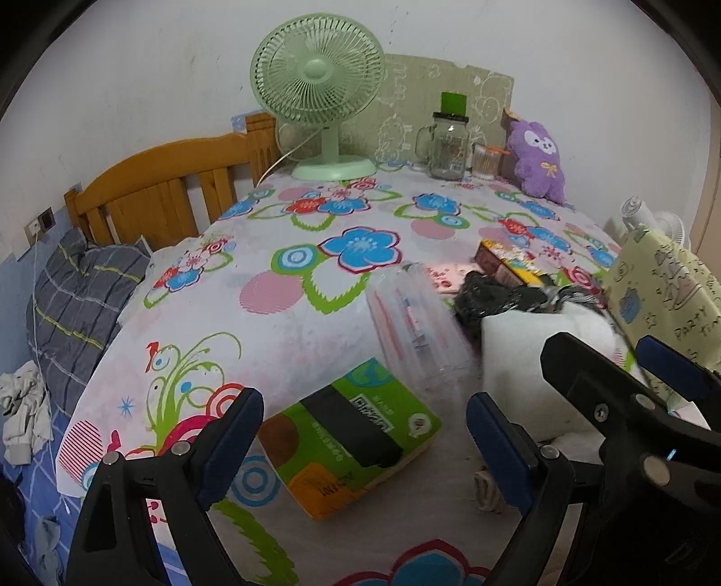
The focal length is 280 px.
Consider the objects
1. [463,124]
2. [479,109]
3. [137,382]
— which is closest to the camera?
[137,382]

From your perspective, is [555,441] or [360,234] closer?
[555,441]

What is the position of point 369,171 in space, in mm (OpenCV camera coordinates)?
(13, -284, 494)

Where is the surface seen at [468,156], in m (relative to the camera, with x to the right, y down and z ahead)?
(0.251, -0.379, 0.548)

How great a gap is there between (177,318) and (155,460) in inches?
6.89

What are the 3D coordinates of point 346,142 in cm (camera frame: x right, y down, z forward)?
(-3.9, -41.2, 56.7)

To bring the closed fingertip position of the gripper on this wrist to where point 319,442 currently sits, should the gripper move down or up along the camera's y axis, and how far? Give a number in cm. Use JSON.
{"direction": "down", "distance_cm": 1.9}

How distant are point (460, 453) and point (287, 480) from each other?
0.285ft

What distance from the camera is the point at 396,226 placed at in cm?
31.2

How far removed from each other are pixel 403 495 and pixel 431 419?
0.04 m

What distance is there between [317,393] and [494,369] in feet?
0.28

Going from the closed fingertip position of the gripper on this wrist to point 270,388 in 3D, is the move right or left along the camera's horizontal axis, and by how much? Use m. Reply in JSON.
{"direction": "left", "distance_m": 0.055}

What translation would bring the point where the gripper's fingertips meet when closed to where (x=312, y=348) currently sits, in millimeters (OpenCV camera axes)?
(-33, -13, 48)

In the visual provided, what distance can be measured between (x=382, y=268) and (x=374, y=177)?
1.055 ft

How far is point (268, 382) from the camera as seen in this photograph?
15.8 cm

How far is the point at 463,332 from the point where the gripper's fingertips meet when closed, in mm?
84

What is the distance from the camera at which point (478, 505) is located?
0.340 ft

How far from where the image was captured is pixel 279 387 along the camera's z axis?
0.16 meters

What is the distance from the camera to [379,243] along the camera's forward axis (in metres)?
0.28

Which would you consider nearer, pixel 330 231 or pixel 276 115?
pixel 330 231

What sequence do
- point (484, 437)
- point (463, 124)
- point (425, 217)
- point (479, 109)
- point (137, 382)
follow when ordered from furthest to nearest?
point (479, 109), point (463, 124), point (425, 217), point (137, 382), point (484, 437)

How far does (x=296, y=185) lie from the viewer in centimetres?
44.7

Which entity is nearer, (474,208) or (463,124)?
(474,208)

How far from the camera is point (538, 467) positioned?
0.06 m

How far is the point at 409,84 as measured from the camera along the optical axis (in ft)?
1.51

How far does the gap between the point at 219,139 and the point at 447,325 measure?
69.0 centimetres

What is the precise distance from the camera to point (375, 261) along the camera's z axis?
0.26 meters
